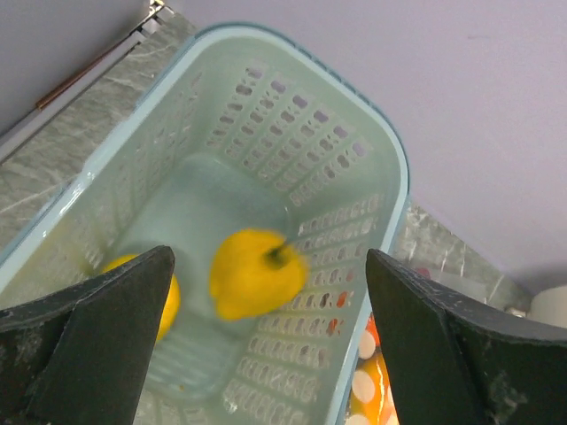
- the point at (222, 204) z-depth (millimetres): 383
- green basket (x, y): (337, 133)
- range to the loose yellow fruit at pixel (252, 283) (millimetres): 281
